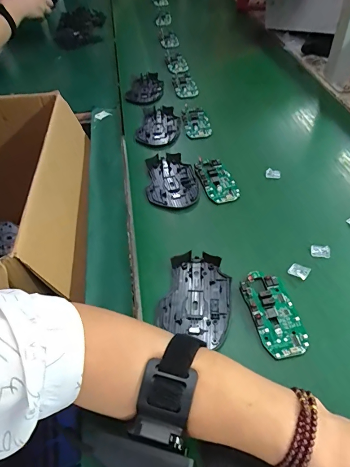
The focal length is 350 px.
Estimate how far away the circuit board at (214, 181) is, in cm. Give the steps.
Edges: (200, 159), (222, 204)
Real size ≈ 7.2 cm
Apparent size = √((222 - 200)² + (204 - 159)²) = 50 px
Depth = focal length × real size / apparent size = 350 × 7.2 / 50 = 50.4 cm
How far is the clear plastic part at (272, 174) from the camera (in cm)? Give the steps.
Edges: (264, 174), (280, 174)
Real size ≈ 2.3 cm
Apparent size = 280 - 264 = 16 px
Depth = focal length × real size / apparent size = 350 × 2.3 / 16 = 50.3 cm
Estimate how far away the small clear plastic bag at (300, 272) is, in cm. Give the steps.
Edges: (289, 267), (308, 275)
Real size ≈ 2.3 cm
Apparent size = √((308 - 289)² + (275 - 267)²) = 21 px
Depth = focal length × real size / apparent size = 350 × 2.3 / 21 = 38.3 cm
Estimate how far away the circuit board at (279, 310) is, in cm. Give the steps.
Edges: (254, 271), (293, 357)
Real size ≈ 9.6 cm
Apparent size = √((293 - 254)² + (357 - 271)²) = 94 px
Depth = focal length × real size / apparent size = 350 × 9.6 / 94 = 35.7 cm
